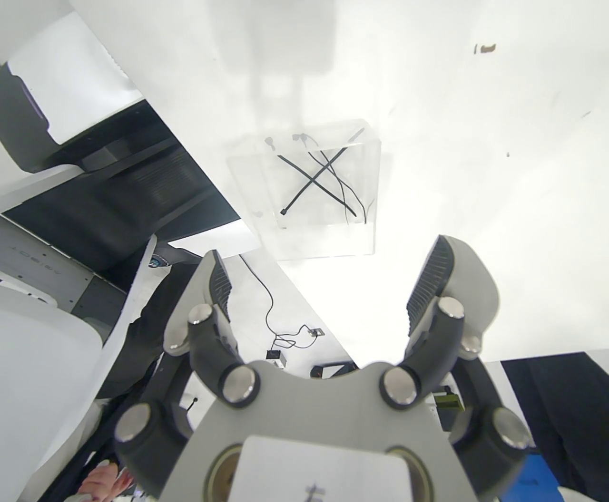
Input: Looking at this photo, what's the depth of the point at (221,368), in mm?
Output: 65
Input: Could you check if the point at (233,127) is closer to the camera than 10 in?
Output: Yes
